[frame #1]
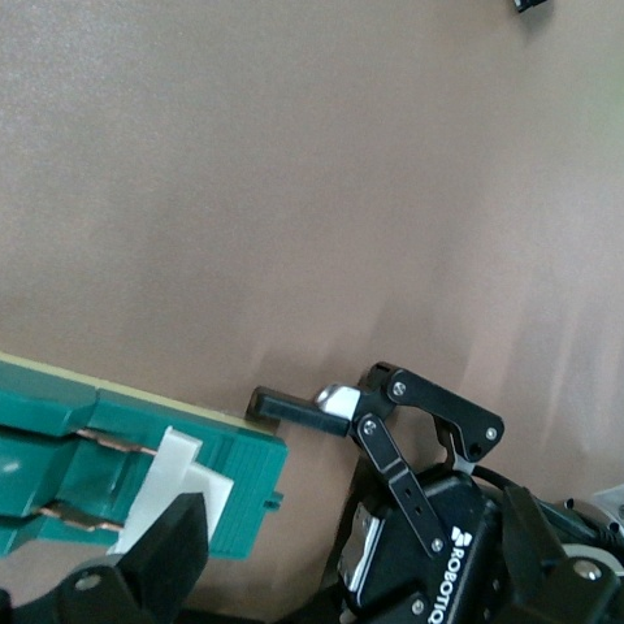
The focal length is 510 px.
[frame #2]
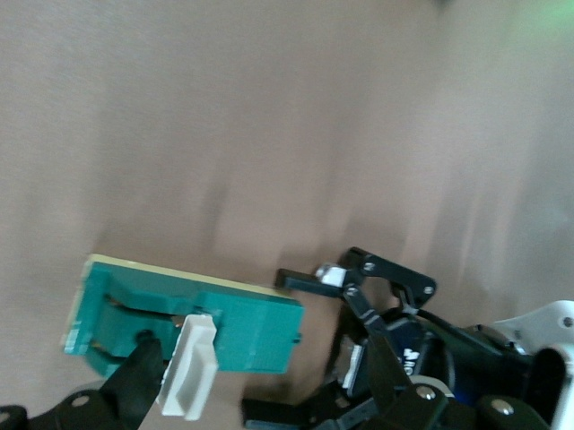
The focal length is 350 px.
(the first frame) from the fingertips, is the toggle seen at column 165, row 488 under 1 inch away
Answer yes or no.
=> no
